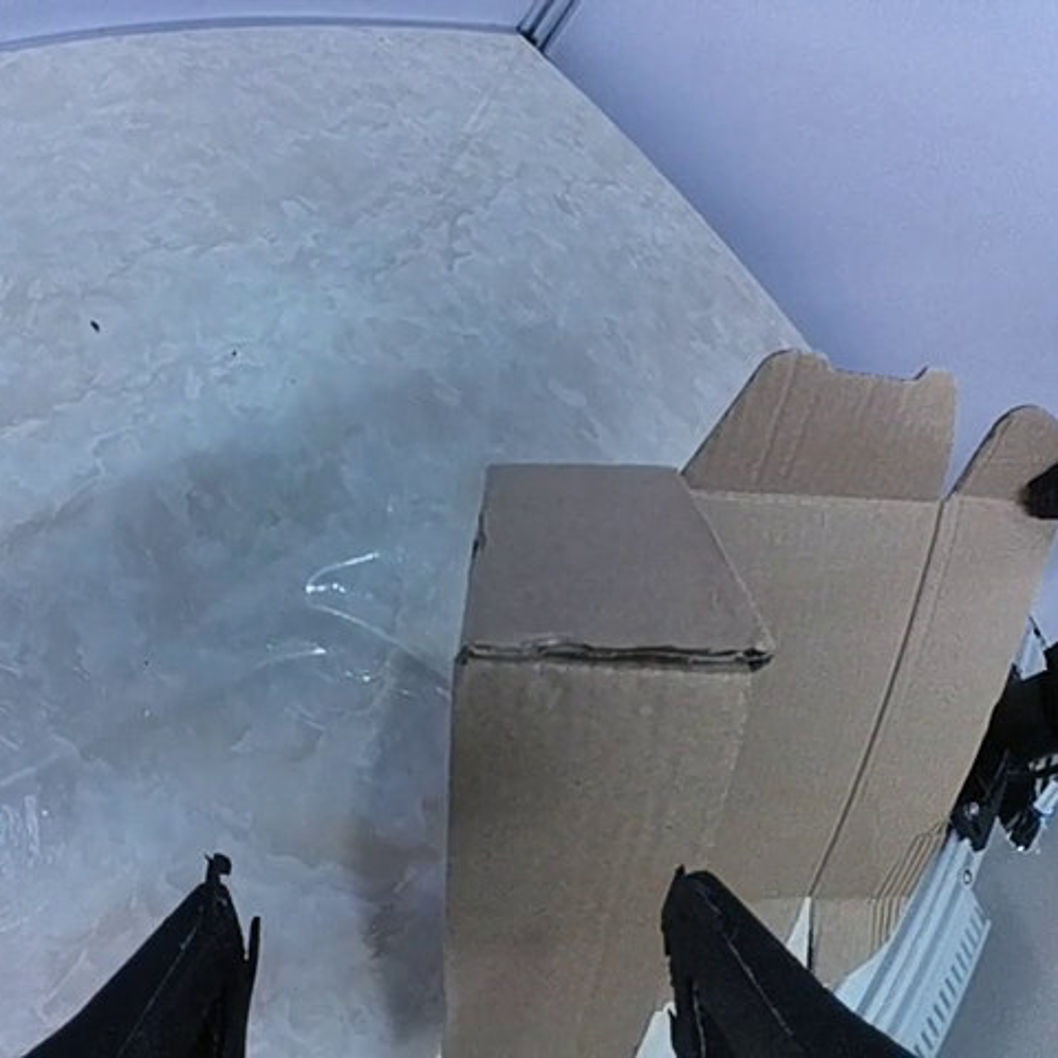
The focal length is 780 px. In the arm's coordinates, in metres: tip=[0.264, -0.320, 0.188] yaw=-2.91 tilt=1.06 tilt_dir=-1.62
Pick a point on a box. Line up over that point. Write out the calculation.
Box: pixel (631, 739)
Where the gripper would land: (223, 928)
Error right in the image ~ 0.032 m
Error up in the image ~ 0.027 m
Image right, in the arm's axes = (cos(yaw), sin(yaw)) = (cos(-2.91), sin(-2.91)) = (-0.973, -0.230)
Image up, in the arm's axes = (-sin(yaw), cos(yaw)) = (0.230, -0.973)
Move = error right * image right + error up * image up = 0.032 * (-0.973, -0.230) + 0.027 * (0.230, -0.973) = (-0.025, -0.034) m
Target = tip + move = (0.264, -0.320) + (-0.025, -0.034) = (0.239, -0.354) m
Distance to move = sqrt((-0.025)**2 + (-0.034)**2) = 0.042 m
Lined up before the move (within 0.02 m)? 0.042 >= 0.02, so no
